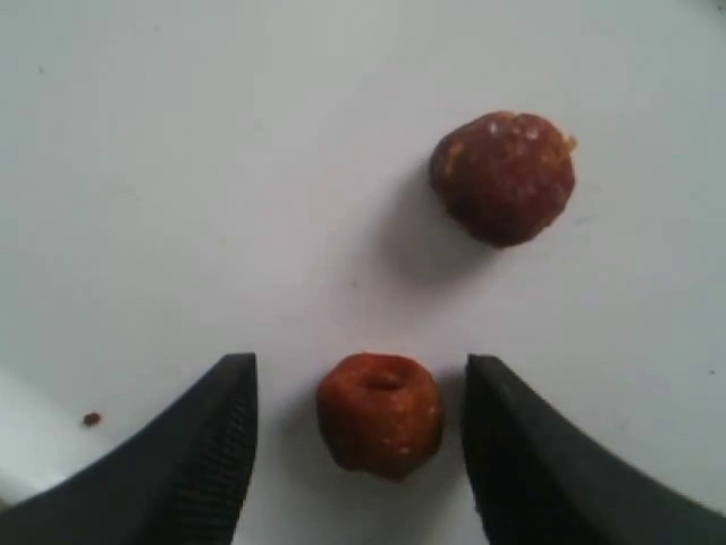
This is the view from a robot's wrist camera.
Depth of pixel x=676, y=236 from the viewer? 127 millimetres
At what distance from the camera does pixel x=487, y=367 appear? 109 millimetres
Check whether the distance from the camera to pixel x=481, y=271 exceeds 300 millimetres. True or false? false
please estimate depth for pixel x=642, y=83 124 millimetres
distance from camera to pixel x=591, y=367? 129 millimetres
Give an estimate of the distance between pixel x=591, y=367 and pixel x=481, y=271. 34 millimetres
